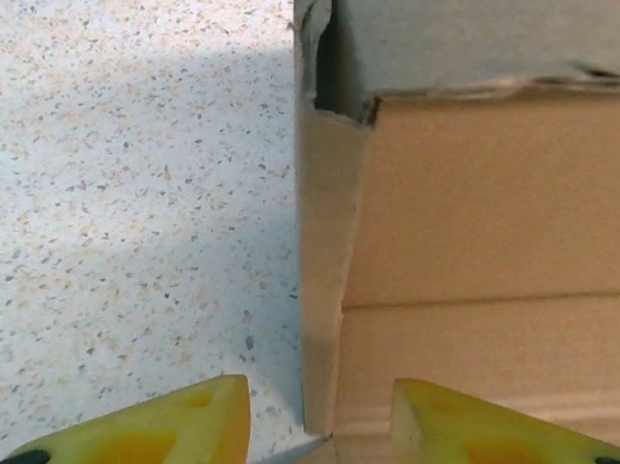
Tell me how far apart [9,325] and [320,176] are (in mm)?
196

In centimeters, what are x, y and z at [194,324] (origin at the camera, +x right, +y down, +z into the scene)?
(-4.8, 3.8, 20.6)

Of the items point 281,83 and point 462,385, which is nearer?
point 462,385

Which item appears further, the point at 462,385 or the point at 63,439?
the point at 462,385

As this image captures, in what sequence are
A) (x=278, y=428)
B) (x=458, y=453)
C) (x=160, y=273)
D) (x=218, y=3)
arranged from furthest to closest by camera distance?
(x=218, y=3)
(x=160, y=273)
(x=278, y=428)
(x=458, y=453)

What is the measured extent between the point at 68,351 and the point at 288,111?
152mm

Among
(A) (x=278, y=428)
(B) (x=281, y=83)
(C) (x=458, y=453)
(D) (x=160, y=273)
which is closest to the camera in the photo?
(C) (x=458, y=453)

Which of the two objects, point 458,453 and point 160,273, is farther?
point 160,273

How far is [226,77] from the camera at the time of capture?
10.56 inches

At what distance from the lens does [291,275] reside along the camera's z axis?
217 mm

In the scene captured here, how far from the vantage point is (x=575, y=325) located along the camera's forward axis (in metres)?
0.207

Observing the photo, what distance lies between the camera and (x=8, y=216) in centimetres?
22.9

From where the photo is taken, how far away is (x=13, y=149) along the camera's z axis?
24.6 centimetres

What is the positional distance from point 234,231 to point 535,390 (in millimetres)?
141

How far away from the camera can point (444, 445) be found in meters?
0.066

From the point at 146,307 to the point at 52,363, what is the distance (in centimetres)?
4.1

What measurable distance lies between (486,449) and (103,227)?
19.9cm

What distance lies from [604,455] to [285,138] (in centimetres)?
20.8

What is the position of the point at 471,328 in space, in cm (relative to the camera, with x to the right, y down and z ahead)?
(6.7, 4.0, 20.6)

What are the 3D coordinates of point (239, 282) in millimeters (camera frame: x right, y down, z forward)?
(-30, 22, 215)

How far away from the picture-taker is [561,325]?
207 mm

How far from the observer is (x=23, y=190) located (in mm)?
236

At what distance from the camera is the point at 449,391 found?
83 mm
